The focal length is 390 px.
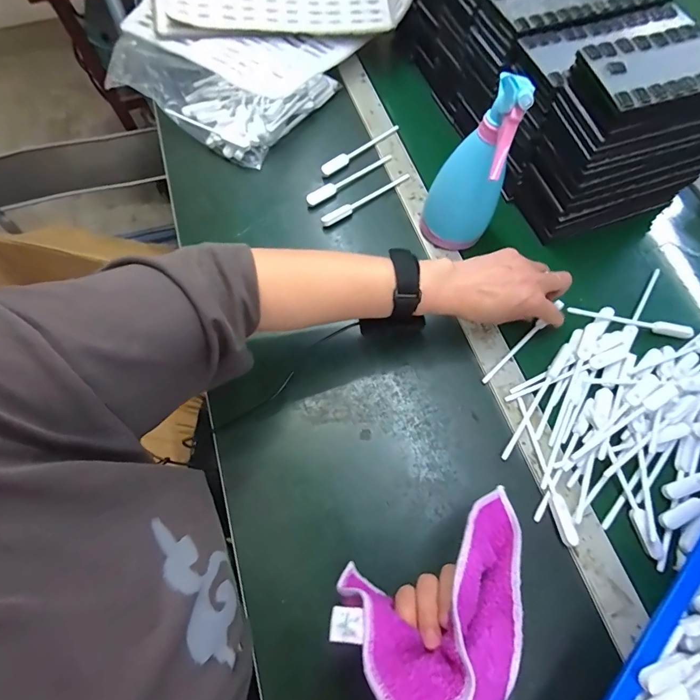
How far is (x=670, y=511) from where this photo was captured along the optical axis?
14.42 inches

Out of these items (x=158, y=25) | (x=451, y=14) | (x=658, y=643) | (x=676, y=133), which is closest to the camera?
(x=658, y=643)

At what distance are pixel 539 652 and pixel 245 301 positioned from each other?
391mm

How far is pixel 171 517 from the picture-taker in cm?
28.8

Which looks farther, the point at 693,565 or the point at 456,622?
the point at 693,565

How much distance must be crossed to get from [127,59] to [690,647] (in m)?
0.953

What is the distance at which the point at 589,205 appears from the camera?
1.518ft

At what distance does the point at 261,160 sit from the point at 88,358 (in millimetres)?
441

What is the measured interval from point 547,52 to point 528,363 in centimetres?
33.4

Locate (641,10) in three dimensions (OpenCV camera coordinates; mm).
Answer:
(326, -379, 442)

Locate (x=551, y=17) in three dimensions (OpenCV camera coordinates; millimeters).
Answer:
(221, -362, 433)

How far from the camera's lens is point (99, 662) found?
0.193 metres

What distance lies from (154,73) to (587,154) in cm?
60.9

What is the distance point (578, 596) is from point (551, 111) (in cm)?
48.1

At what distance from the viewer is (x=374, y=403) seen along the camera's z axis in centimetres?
42.8

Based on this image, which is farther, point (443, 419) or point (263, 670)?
point (443, 419)

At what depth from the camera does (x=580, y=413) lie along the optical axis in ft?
1.345

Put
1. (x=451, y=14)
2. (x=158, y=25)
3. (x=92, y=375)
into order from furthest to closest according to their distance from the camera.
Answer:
1. (x=158, y=25)
2. (x=451, y=14)
3. (x=92, y=375)

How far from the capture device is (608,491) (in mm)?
389

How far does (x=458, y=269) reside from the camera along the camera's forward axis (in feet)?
1.281

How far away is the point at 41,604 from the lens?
0.183 metres

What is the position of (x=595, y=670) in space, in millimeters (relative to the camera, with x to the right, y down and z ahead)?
(207, 271, 323)

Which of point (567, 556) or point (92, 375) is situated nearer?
point (92, 375)
